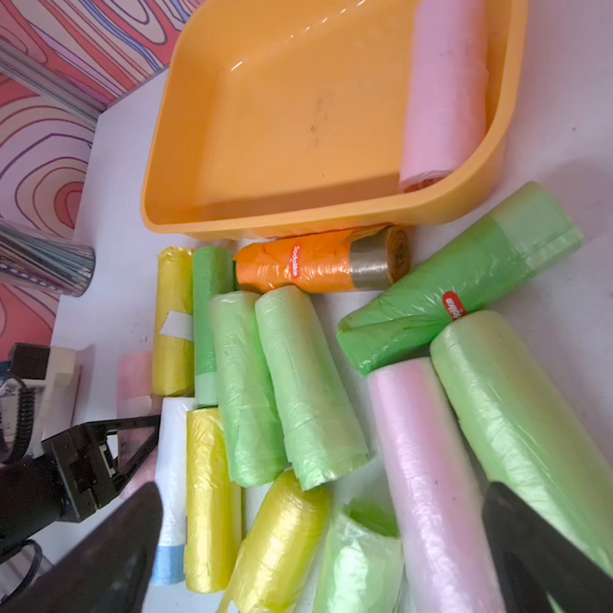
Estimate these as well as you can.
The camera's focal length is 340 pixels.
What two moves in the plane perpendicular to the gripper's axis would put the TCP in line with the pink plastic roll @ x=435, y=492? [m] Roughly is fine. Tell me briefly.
Shift 0.06 m right and 0.08 m down.
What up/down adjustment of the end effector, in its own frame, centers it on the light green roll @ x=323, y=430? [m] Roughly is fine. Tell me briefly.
Shift 0.09 m down.
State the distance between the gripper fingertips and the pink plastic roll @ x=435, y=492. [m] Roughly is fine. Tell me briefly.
My estimate: 0.12 m.
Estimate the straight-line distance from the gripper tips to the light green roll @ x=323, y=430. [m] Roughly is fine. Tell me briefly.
The fingertips are 0.14 m from the light green roll @ x=323, y=430.
